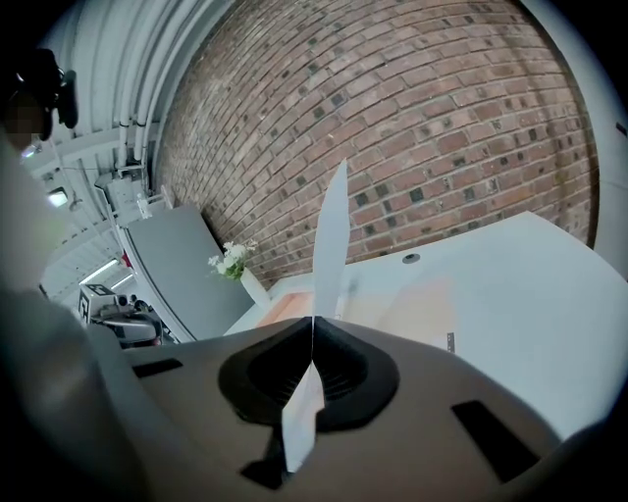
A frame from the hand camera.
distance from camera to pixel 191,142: 74 cm
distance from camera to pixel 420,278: 34 cm
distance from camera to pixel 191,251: 80 cm
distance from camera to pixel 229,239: 99 cm
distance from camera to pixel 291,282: 78 cm
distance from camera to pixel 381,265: 50 cm
